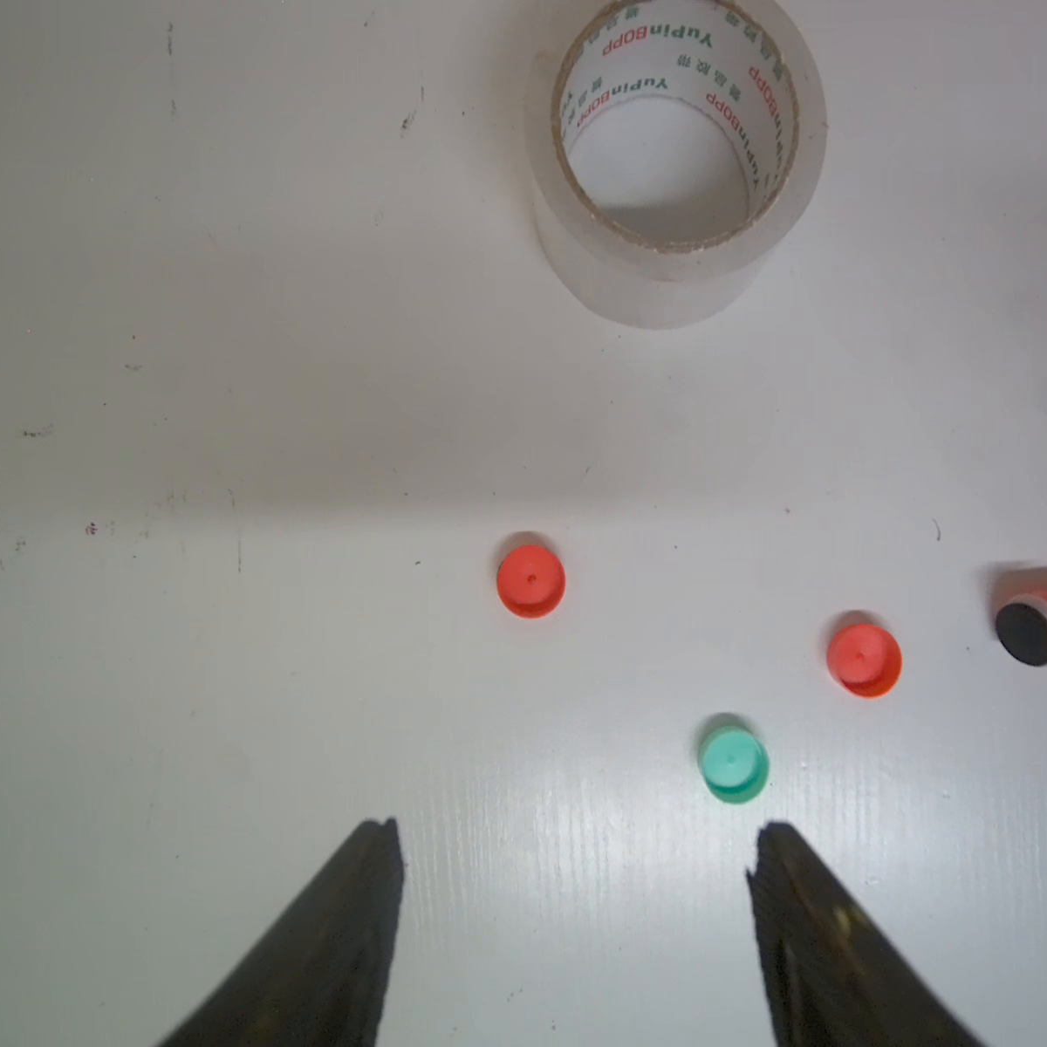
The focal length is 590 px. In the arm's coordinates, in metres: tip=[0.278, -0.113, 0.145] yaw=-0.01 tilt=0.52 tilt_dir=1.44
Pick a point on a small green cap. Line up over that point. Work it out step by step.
Small green cap: pixel (734, 754)
Spot straight below the gripper: (556, 676)
Error right in the picture ≈ 0.069 m
Error up in the picture ≈ -0.028 m
Picture right, in the arm's axes = (cos(yaw), sin(yaw)) = (cos(-0.01), sin(-0.01)) = (1.000, -0.010)
Picture up, in the arm's axes = (-sin(yaw), cos(yaw)) = (0.010, 1.000)
Move = error right × picture right + error up × picture up = 0.069 × (1.000, -0.010) + (-0.028) × (0.010, 1.000) = (0.069, -0.029) m
Target = tip + move = (0.278, -0.113) + (0.069, -0.029) = (0.347, -0.142) m
Distance to move = √(0.069² + (-0.029)²) = 0.075 m
Lined up to begin with (within 0.02 m)? 0.075 ≥ 0.02, so no
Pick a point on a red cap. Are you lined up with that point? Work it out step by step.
Red cap: pixel (530, 572)
Spot straight below the gripper: (556, 676)
Error right in the picture ≈ -0.010 m
Error up in the picture ≈ 0.039 m
Picture right, in the arm's axes = (cos(yaw), sin(yaw)) = (cos(-0.01), sin(-0.01)) = (1.000, -0.010)
Picture up, in the arm's axes = (-sin(yaw), cos(yaw)) = (0.010, 1.000)
Move = error right × picture right + error up × picture up = -0.010 × (1.000, -0.010) + 0.039 × (0.010, 1.000) = (-0.010, 0.039) m
Target = tip + move = (0.278, -0.113) + (-0.010, 0.039) = (0.268, -0.074) m
Distance to move = √((-0.010)² + 0.039²) = 0.040 m
Lined up (within 0.02 m)? 0.040 ≥ 0.02, so no
